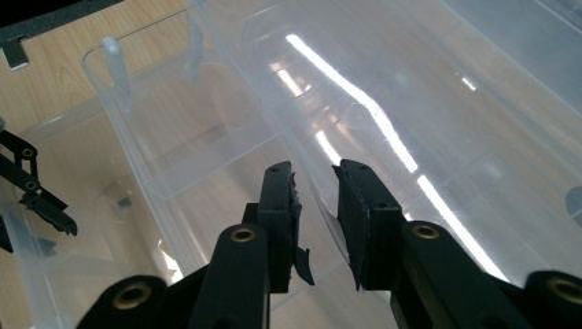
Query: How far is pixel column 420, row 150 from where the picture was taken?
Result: Pixel column 420, row 150 appears at a camera distance of 12.8 inches.
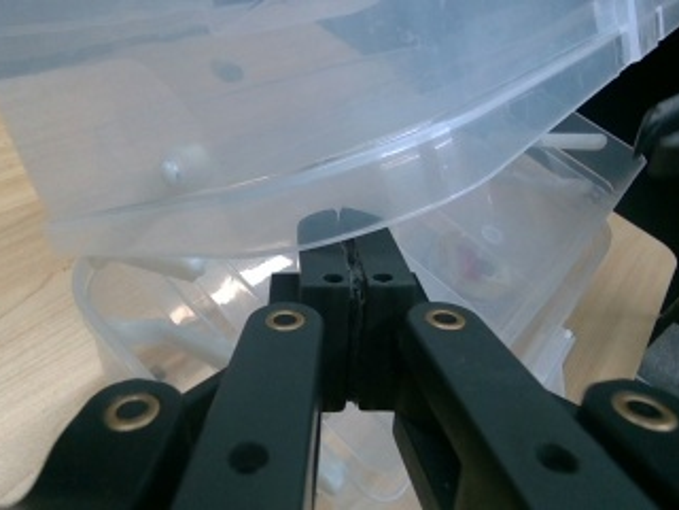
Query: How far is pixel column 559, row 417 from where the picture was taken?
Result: Pixel column 559, row 417 appears at a camera distance of 2.2 inches.
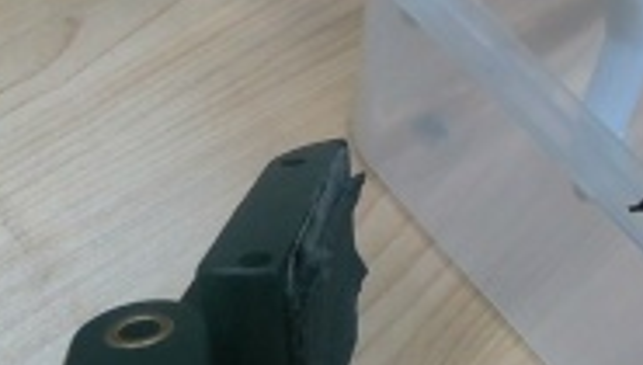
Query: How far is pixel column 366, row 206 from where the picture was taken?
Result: Pixel column 366, row 206 appears at a camera distance of 9.9 inches.
